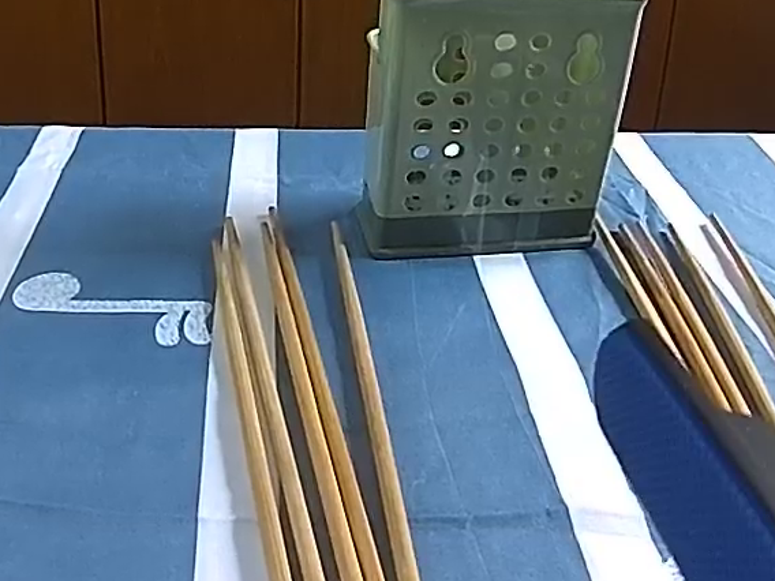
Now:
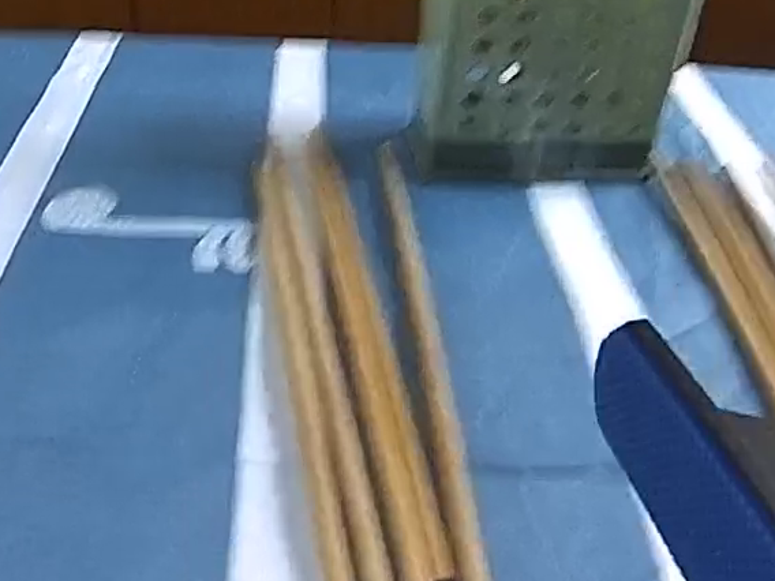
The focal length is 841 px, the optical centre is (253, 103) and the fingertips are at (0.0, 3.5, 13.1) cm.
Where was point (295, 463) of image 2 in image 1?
[251, 520]
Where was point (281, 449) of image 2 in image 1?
[238, 508]
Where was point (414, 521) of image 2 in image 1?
[362, 570]
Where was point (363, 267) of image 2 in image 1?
[314, 339]
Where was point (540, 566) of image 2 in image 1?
out of view
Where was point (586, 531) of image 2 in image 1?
[528, 574]
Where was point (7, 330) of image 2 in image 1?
out of view
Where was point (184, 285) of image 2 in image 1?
[147, 361]
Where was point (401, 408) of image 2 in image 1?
[350, 468]
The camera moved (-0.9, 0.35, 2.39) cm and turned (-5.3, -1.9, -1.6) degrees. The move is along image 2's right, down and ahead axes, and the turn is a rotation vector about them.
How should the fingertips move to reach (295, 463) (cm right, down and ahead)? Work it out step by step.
Same point in image 1: (251, 520)
Lens distortion: too large to triangulate
Depth ≈ 24.7 cm
Right of the camera ≈ 1.3 cm
Down from the camera ≈ 11.3 cm
Offset = (right, down, depth) - fingertips = (1.3, 11.3, 24.7) - (0.0, 3.5, 13.1) = (1.3, 7.8, 11.6) cm
Would the fingertips close on that exact spot? no
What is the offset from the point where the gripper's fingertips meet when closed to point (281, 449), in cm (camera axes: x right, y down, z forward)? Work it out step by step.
Same point in image 1: (238, 508)
Lens distortion: too large to triangulate
Depth ≈ 25.1 cm
Right of the camera ≈ 0.9 cm
Down from the camera ≈ 11.0 cm
Offset = (right, down, depth) - fingertips = (0.9, 11.0, 25.1) - (0.0, 3.5, 13.1) = (0.9, 7.5, 12.0) cm
Would the fingertips close on that exact spot? no
